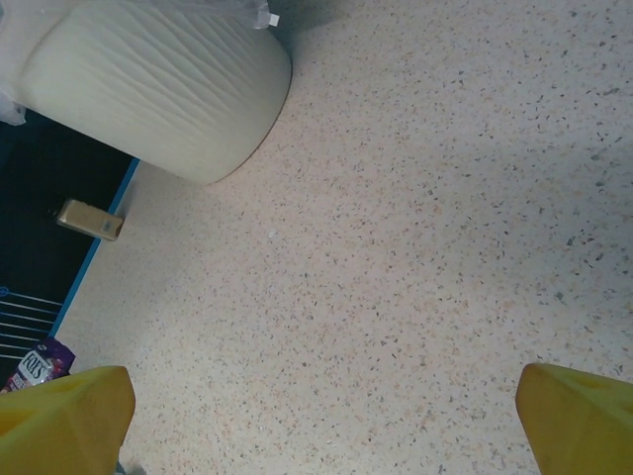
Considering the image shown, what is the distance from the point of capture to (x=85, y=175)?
72.4cm

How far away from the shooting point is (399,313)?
265 millimetres

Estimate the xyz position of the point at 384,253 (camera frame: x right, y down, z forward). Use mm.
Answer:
(50, 9, 291)

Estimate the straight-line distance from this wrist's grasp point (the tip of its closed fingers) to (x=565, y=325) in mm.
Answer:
168

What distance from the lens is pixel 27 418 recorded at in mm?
67

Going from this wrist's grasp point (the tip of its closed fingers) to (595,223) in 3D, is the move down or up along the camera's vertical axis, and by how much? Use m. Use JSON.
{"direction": "up", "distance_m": 0.045}

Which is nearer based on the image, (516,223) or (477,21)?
(516,223)

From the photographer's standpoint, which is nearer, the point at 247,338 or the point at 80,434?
the point at 80,434

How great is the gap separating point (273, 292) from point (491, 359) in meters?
0.19

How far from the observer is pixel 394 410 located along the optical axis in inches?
9.53

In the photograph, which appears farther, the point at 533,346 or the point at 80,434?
the point at 533,346

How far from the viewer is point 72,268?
0.73m

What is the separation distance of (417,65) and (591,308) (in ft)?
0.80

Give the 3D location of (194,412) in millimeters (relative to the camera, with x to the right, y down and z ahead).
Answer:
(-116, 160, 361)

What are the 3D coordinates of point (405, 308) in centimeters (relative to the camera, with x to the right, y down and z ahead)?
(5.9, 4.5, 26.3)

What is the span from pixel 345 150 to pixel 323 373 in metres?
0.20

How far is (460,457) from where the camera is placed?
20.9cm

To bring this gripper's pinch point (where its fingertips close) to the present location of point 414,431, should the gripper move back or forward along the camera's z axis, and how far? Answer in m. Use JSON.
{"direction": "forward", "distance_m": 0.136}

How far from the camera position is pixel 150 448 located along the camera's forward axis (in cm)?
38.2

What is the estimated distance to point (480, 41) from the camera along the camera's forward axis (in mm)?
305

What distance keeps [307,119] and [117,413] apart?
1.227 ft

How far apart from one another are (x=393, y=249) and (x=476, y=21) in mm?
203

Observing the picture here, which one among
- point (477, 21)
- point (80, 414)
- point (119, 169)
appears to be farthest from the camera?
point (119, 169)

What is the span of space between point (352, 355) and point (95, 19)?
335 mm

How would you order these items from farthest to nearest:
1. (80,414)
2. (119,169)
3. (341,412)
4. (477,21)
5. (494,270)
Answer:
1. (119,169)
2. (477,21)
3. (341,412)
4. (494,270)
5. (80,414)

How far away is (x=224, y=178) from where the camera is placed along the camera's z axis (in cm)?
48.6

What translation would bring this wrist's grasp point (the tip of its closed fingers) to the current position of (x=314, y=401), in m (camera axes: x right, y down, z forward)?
(-0.004, 0.082, 0.189)
